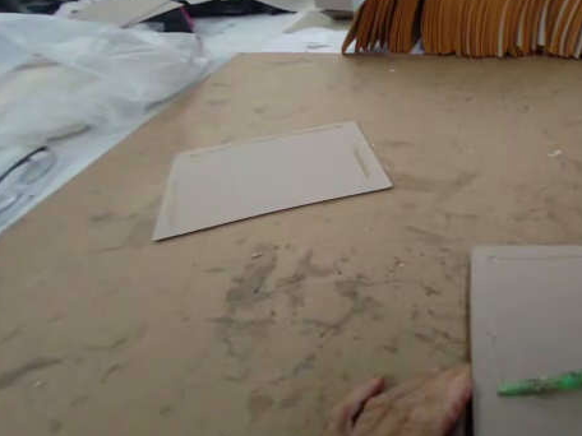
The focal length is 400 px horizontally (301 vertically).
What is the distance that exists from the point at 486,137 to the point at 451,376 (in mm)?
315

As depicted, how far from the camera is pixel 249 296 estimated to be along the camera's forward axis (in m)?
0.36

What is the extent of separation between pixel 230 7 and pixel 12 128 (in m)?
0.59

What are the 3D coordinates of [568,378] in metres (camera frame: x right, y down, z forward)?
(0.138, 0.111, 0.191)

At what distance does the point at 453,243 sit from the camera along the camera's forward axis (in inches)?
12.91

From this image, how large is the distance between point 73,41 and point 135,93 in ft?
0.36

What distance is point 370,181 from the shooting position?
15.83 inches

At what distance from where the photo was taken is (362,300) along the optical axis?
320 mm

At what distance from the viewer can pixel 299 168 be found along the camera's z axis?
445mm

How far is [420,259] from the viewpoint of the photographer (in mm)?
328

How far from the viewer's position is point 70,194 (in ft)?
1.73

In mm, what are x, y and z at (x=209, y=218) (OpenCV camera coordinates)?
(-68, -3, 426)

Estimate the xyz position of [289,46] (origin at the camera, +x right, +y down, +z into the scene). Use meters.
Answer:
(-0.011, -0.410, 0.715)

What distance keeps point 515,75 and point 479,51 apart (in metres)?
0.09

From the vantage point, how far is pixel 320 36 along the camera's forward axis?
722 mm

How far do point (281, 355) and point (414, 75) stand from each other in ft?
1.63

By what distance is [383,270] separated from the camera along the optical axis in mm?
331
